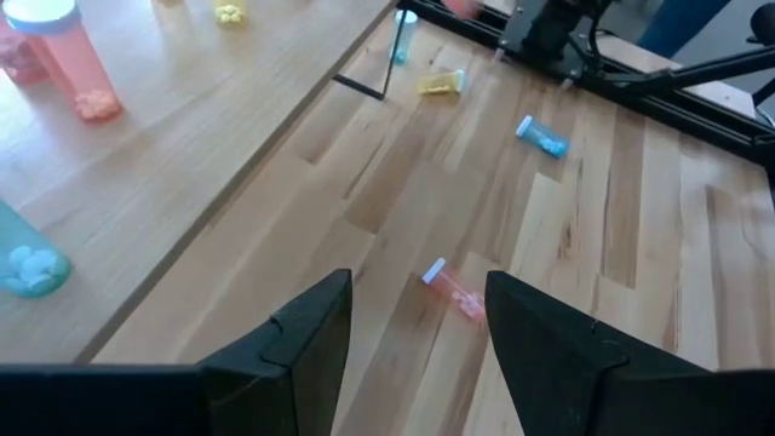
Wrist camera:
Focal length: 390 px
If the robot picked up the pink bottle at pixel column 44, row 18 and set it down at the blue bottle at pixel column 534, row 132, would the object move farther from the camera or closer to the camera? Return JSON. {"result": "farther"}
Going sideways, which direction moves the gripper away from the pink bottle at pixel column 44, row 18: right or left? Return JSON. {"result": "right"}
In the picture, is the pink bottle at pixel column 44, row 18 further left or further right than the blue bottle at pixel column 534, row 132? Return JSON. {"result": "left"}
in the frame, does the pink bottle at pixel column 44, row 18 sit left or right of the white cap at pixel column 429, row 276? Return JSON. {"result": "left"}
Is the white cap at pixel column 429, row 276 closer to the camera than the pink bottle at pixel column 44, row 18? Answer closer if so, farther if not. Return JSON. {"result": "farther"}
Which way, up or down in the image, would the white cap at pixel column 429, row 276 have to slide to end up at the blue bottle at pixel column 534, row 132? Return JSON. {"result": "up"}
To get to the white cap at pixel column 429, row 276, does the pink bottle at pixel column 44, row 18 need to travel up or down in the frame? Return JSON. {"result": "down"}
